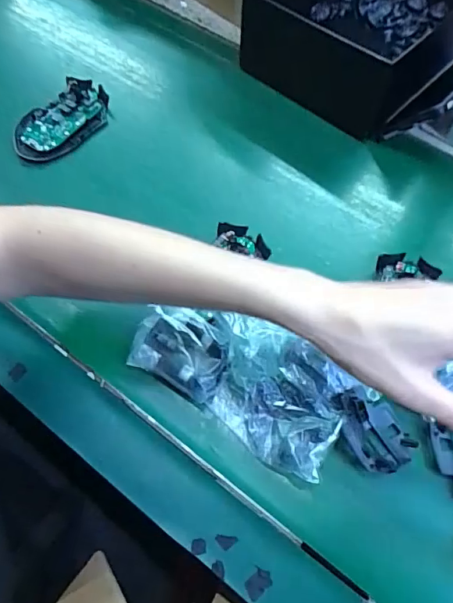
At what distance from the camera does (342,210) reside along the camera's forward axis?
1.514 ft

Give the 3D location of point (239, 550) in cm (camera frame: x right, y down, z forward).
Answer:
(0.9, 17.6, 32.0)

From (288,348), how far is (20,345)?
0.22 metres

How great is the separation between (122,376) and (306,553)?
20.0cm

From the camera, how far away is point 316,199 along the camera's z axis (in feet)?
1.53

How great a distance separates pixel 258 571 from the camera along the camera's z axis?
1.030 feet

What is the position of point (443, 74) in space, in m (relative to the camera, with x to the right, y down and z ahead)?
(0.255, -0.267, 0.557)

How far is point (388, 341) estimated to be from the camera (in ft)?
0.81

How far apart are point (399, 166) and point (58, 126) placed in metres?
0.36

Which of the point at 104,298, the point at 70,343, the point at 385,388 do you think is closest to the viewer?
the point at 385,388

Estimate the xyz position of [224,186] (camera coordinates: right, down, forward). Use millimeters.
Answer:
(-2, -119, 486)

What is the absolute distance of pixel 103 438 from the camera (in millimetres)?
355

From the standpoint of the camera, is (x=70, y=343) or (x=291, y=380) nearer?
(x=291, y=380)

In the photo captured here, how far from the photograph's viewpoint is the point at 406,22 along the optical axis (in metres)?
0.58

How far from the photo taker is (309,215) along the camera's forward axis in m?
0.47

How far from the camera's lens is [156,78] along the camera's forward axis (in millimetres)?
537

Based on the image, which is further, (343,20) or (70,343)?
(343,20)

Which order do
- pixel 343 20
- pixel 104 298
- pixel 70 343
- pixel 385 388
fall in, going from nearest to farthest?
1. pixel 385 388
2. pixel 104 298
3. pixel 70 343
4. pixel 343 20

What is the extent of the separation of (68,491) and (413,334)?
0.41 metres

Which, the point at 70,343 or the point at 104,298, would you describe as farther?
the point at 70,343

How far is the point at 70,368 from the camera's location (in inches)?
14.94

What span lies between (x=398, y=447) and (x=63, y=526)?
0.33 meters

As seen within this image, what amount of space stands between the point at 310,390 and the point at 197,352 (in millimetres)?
94
